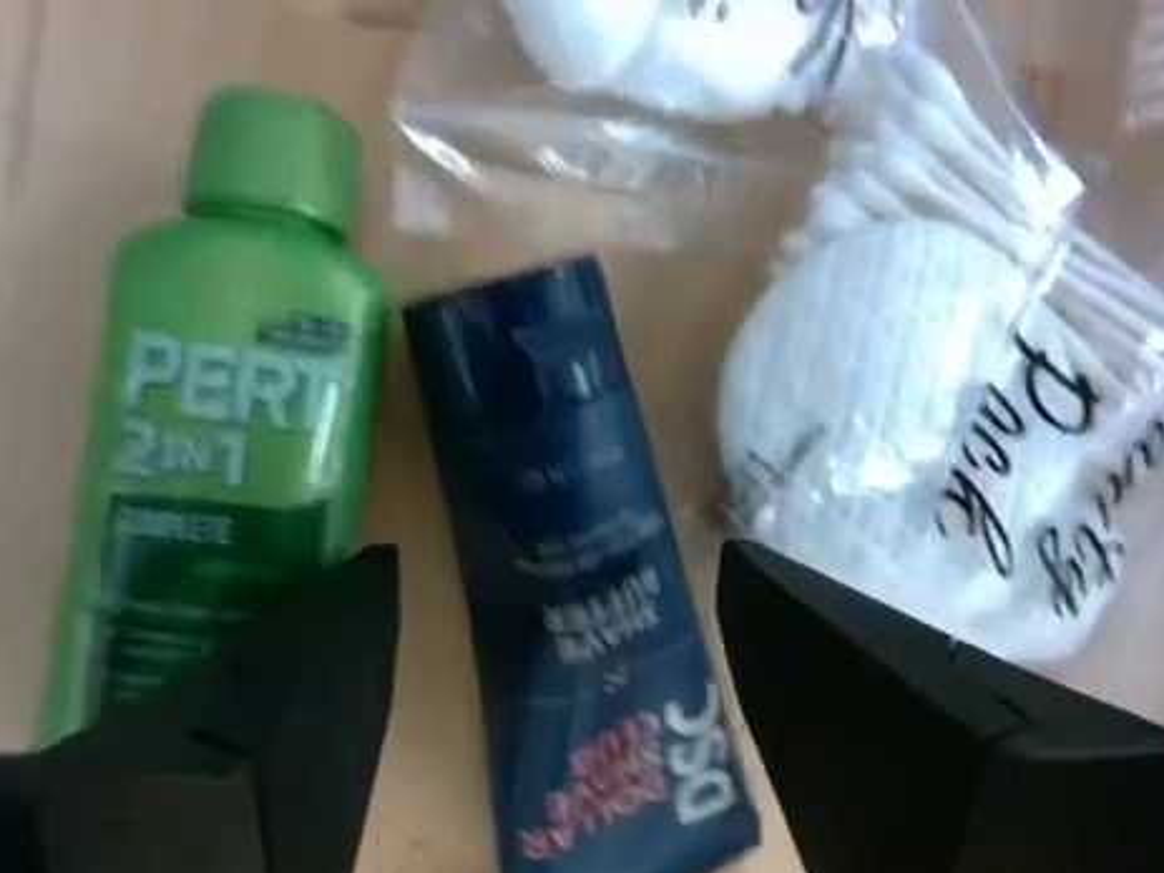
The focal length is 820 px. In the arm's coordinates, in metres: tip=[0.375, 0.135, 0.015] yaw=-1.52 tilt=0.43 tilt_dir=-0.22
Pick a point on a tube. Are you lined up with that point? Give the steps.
Tube: at (576, 567)
Where the gripper would land: (578, 588)
Error right in the picture ≈ 0.000 m
Error up in the picture ≈ 0.003 m
Picture right, in the arm's axes = (cos(yaw), sin(yaw)) = (cos(-1.52), sin(-1.52)) = (0.051, -0.999)
Picture up, in the arm's axes = (-sin(yaw), cos(yaw)) = (0.999, 0.051)
Move = error right * picture right + error up * picture up = 0.000 * (0.051, -0.999) + 0.003 * (0.999, 0.051) = (0.003, 0.000) m
New position = tip + move = (0.375, 0.135) + (0.003, 0.000) = (0.378, 0.135) m
Distance to move = sqrt(0.003^2 + 0.000^2) = 0.003 m
Lined up (within 0.02 m)? 0.003 < 0.02, so yes
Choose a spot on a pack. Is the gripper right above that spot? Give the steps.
Pack: at (933, 431)
Where the gripper would land: (578, 588)
Error right in the picture ≈ 0.053 m
Error up in the picture ≈ 0.022 m
Picture right, in the arm's axes = (cos(yaw), sin(yaw)) = (cos(-1.52), sin(-1.52)) = (0.051, -0.999)
Picture up, in the arm's axes = (-sin(yaw), cos(yaw)) = (0.999, 0.051)
Move = error right * picture right + error up * picture up = 0.053 * (0.051, -0.999) + 0.022 * (0.999, 0.051) = (0.025, -0.052) m
New position = tip + move = (0.375, 0.135) + (0.025, -0.052) = (0.400, 0.083) m
Distance to move = sqrt(0.025^2 + (-0.052)^2) = 0.058 m
Lined up (within 0.02 m)? 0.058 >= 0.02, so no
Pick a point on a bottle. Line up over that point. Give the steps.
Bottle: at (214, 401)
Where the gripper would land: (578, 588)
Error right in the picture ≈ -0.046 m
Error up in the picture ≈ 0.023 m
Picture right, in the arm's axes = (cos(yaw), sin(yaw)) = (cos(-1.52), sin(-1.52)) = (0.051, -0.999)
Picture up, in the arm's axes = (-sin(yaw), cos(yaw)) = (0.999, 0.051)
Move = error right * picture right + error up * picture up = -0.046 * (0.051, -0.999) + 0.023 * (0.999, 0.051) = (0.021, 0.047) m
New position = tip + move = (0.375, 0.135) + (0.021, 0.047) = (0.396, 0.182) m
Distance to move = sqrt(0.021^2 + 0.047^2) = 0.051 m
Lined up before moving (within 0.02 m)? 0.051 >= 0.02, so no
